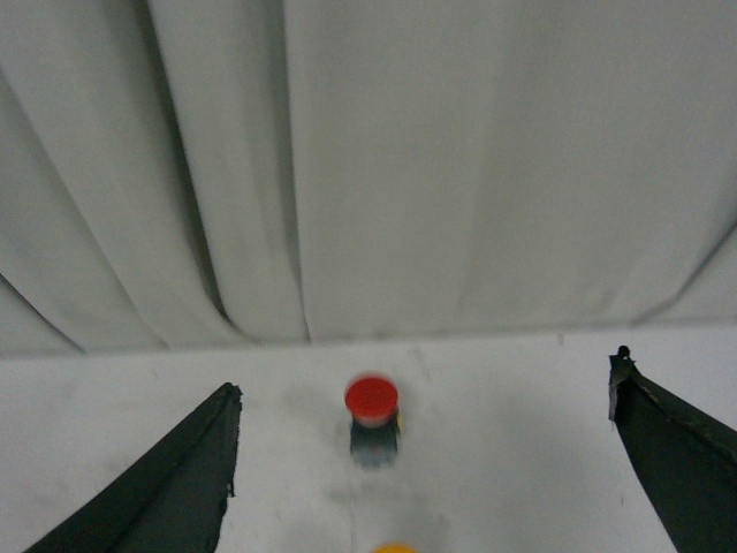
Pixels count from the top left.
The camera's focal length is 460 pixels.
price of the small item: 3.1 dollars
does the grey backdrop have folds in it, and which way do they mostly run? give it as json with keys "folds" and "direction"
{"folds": true, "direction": "vertical"}
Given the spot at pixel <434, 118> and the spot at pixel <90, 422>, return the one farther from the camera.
Farther: the spot at pixel <90, 422>
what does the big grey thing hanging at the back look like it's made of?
it looks like it's made of fabric.
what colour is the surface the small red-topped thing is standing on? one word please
white
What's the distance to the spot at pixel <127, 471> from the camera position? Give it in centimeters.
It's about 7.2 centimetres away.
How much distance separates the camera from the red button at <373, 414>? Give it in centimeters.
Maybe 31.1 centimetres.
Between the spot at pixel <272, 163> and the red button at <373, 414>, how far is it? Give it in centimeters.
The distance is about 17.9 centimetres.
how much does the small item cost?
3.1 dollars
